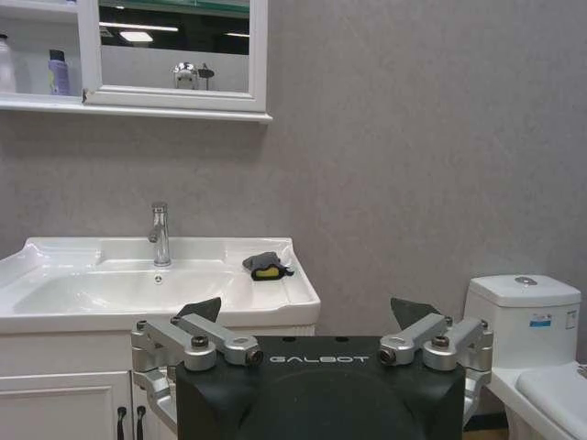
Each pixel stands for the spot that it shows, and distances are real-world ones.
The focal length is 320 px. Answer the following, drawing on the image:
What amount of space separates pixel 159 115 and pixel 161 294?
496 millimetres

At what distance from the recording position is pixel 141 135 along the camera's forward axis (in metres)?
0.934

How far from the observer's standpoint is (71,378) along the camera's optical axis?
62.2 cm

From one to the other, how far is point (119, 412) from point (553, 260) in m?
1.498

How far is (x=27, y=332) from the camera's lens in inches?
22.57

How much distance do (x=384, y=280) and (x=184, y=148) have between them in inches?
32.22

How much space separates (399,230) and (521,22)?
790mm

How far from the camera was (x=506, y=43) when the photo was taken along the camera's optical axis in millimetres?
1038

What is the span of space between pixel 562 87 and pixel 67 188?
1.658 m

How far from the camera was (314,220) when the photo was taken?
3.500 feet

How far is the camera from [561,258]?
1216 mm

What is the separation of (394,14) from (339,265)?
2.713 feet

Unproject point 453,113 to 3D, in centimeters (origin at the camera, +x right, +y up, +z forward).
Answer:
(54.1, 32.0, 105.8)

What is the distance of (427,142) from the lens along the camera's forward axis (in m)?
1.066

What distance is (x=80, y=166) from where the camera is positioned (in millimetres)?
923

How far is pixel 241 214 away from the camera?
1.024 m

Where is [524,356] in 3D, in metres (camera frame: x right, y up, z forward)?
(0.791, -0.506, 1.070)

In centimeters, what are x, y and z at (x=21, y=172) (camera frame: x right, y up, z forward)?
(-78.3, 10.2, 90.2)

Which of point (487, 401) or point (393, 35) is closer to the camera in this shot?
point (393, 35)
